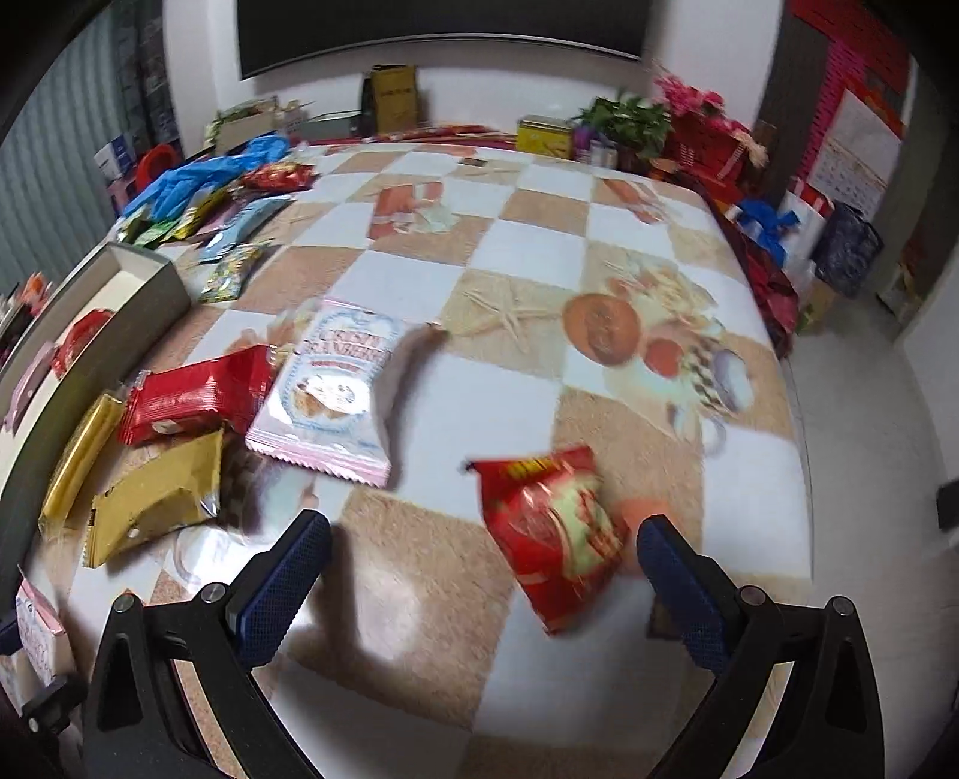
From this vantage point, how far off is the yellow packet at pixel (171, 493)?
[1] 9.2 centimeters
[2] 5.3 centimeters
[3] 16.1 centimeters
1
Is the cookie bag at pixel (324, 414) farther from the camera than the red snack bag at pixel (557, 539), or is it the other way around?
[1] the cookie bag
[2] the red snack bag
1
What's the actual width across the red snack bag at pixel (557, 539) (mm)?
27 millimeters
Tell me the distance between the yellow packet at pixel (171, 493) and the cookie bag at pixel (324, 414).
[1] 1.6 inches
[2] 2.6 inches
2
